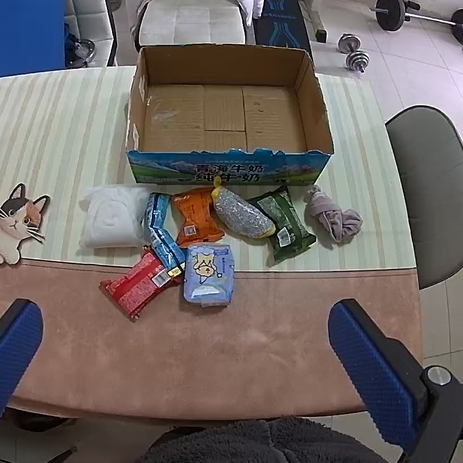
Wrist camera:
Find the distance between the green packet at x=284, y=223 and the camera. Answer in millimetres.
Looks like 543 mm.

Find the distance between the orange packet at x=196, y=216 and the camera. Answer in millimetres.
Looks like 551 mm.

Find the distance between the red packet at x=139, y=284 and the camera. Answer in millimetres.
Looks like 502 mm.

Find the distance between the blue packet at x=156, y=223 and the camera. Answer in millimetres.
Looks like 537 mm.

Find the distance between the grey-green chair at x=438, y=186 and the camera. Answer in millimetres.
Looks like 575 mm.

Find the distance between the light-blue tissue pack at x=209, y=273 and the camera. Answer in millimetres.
Looks like 505 mm.

